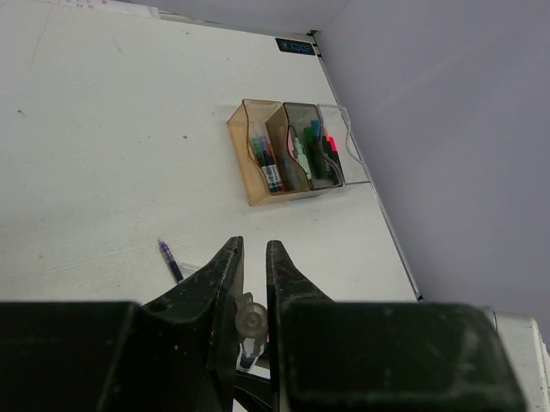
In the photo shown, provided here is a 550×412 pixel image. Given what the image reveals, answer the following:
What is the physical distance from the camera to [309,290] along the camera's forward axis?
8.8cm

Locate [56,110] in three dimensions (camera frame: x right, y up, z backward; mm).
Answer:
(-272, 127, -427)

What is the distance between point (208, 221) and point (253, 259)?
9.2cm

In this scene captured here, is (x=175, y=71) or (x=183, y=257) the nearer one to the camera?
(x=183, y=257)

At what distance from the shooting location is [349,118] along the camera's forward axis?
76.8cm

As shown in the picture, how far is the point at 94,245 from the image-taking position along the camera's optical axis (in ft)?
1.33

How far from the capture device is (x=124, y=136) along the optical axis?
0.47 metres

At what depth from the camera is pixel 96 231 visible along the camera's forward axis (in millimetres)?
411

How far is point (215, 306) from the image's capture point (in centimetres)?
7.7

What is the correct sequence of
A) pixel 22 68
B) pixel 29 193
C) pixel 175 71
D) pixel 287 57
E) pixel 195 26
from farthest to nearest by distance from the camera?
pixel 287 57 > pixel 195 26 > pixel 175 71 > pixel 22 68 > pixel 29 193

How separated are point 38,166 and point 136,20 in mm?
295

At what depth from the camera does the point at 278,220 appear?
57.0cm

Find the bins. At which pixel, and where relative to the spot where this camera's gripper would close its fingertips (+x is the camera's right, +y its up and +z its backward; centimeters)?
(245,142), offset (-3.3, 12.9, -41.3)

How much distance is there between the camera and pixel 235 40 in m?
0.64

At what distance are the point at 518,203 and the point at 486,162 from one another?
0.09 m

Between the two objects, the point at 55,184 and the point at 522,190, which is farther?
the point at 522,190

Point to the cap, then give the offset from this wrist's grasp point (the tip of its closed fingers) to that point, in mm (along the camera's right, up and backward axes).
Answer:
[251, 320], offset (0, -18, 43)

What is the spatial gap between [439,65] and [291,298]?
700 mm

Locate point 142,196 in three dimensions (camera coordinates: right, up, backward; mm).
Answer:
(-171, 18, -455)
